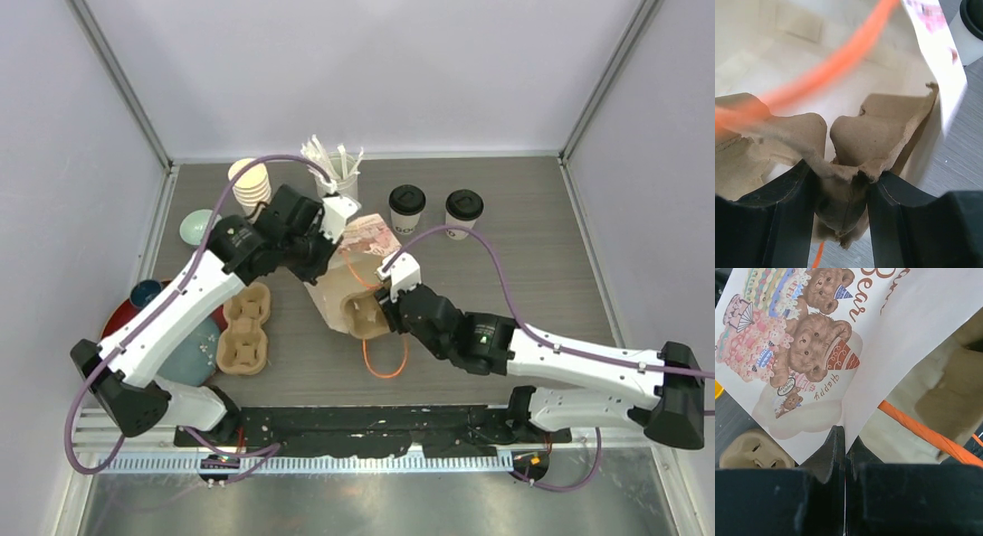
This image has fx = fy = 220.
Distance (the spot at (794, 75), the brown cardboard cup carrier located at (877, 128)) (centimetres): 24
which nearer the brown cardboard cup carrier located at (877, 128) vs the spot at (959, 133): brown cardboard cup carrier located at (877, 128)
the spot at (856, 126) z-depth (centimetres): 13
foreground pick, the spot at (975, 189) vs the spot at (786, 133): spot at (786, 133)
